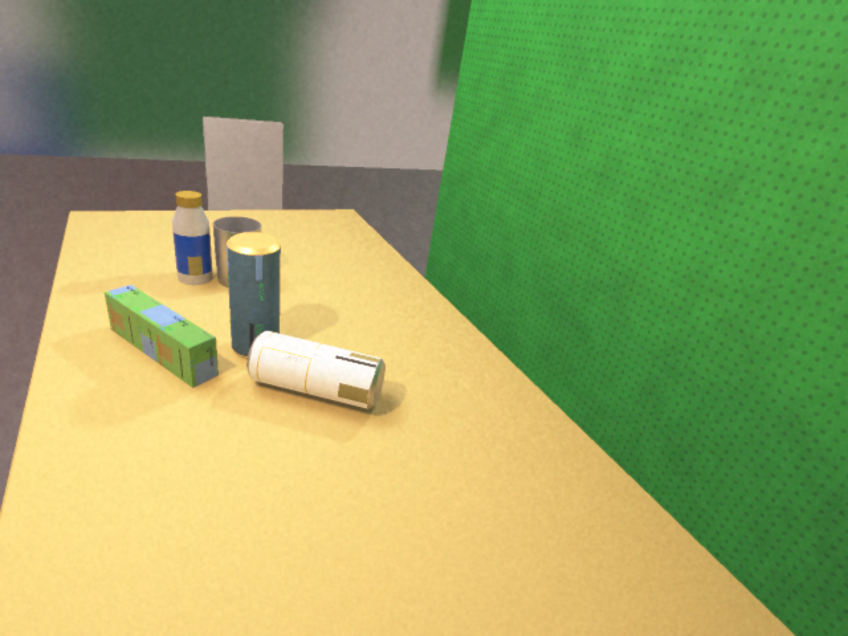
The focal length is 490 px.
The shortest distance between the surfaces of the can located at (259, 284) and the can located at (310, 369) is 0.8 centimeters.
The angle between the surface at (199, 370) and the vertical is 0°.
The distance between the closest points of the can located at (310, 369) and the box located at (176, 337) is 3.5 centimeters.
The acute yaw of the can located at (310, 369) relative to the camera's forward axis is 84°.
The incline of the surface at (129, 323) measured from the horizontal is 90°.
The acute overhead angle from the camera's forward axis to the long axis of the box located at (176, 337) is 61°.
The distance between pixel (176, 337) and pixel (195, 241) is 21.1 centimeters.
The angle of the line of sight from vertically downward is 61°.
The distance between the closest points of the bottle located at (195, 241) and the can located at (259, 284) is 14.9 centimeters.
